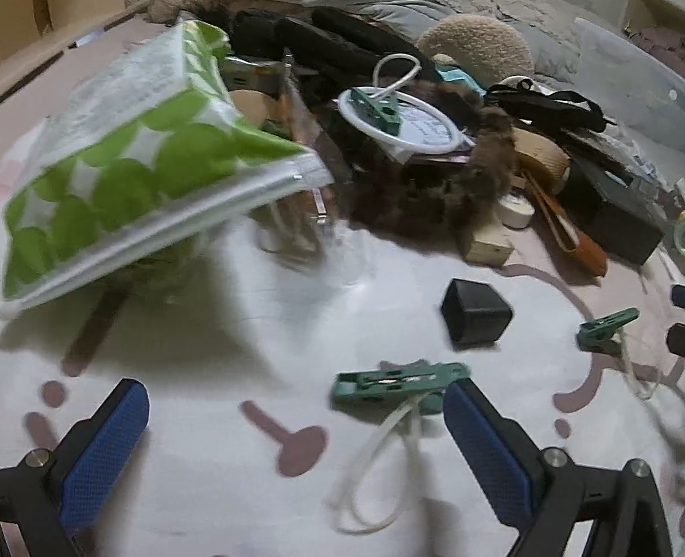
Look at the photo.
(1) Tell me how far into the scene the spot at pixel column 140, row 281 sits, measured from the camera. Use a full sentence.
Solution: The distance between the lens and the spot at pixel column 140, row 281 is 143 mm.
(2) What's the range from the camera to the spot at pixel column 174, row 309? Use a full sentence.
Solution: The range from the camera to the spot at pixel column 174, row 309 is 144 mm.
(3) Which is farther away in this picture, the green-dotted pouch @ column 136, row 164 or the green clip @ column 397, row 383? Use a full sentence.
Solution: For the green-dotted pouch @ column 136, row 164 versus the green clip @ column 397, row 383, the deeper object is the green clip.
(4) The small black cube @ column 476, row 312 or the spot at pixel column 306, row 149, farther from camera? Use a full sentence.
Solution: Comparing the small black cube @ column 476, row 312 with the spot at pixel column 306, row 149, the object at greater depth is the small black cube @ column 476, row 312.
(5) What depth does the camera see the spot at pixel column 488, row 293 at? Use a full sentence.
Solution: The camera is separated from the spot at pixel column 488, row 293 by 166 mm.
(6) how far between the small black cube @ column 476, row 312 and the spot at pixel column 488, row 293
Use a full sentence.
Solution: The actual distance between the small black cube @ column 476, row 312 and the spot at pixel column 488, row 293 is close to 16 mm.
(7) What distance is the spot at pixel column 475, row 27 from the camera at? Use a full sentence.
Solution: The camera sees the spot at pixel column 475, row 27 at a depth of 309 mm.
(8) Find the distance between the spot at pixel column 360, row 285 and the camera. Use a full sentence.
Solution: In camera coordinates, the spot at pixel column 360, row 285 has a depth of 180 mm.
